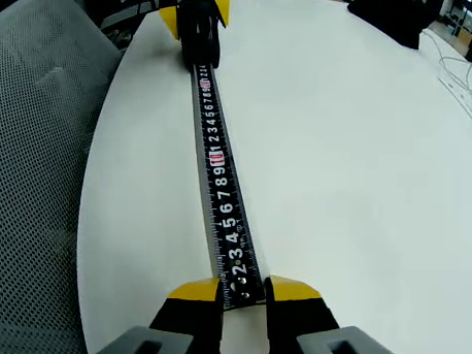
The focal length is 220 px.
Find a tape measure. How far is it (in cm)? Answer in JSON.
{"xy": [226, 222], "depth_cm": 14.2}
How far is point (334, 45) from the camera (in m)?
0.288
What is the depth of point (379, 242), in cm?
13.5
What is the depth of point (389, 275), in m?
0.121
